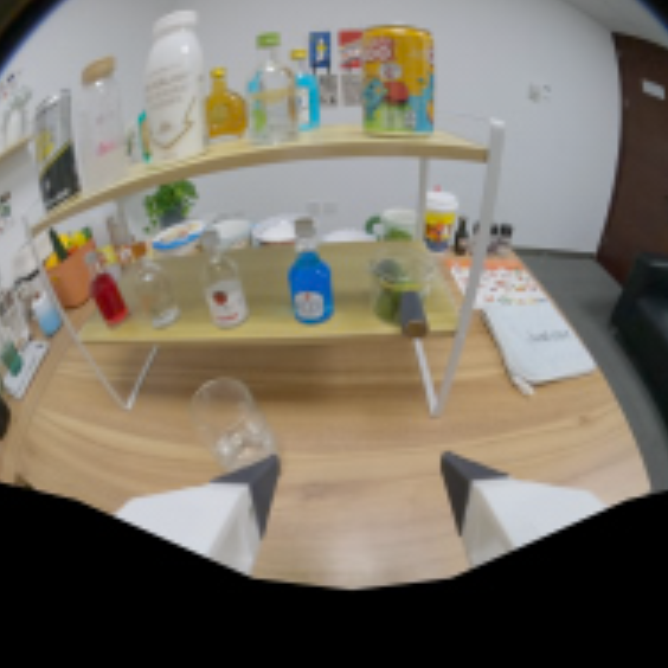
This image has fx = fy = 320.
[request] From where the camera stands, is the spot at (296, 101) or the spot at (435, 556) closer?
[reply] the spot at (296, 101)
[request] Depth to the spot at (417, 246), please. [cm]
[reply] 42.0 centimetres
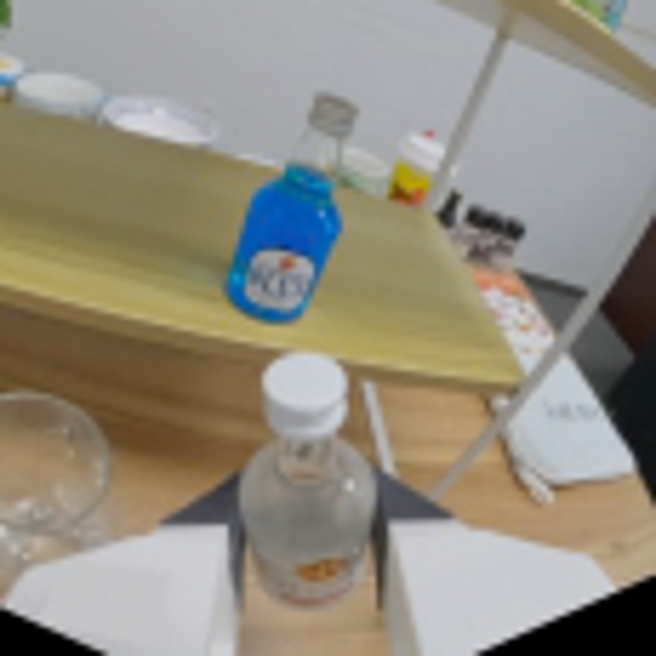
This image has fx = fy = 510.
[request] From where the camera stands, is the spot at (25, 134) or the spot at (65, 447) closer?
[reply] the spot at (65, 447)
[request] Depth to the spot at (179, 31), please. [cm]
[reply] 160.1 centimetres
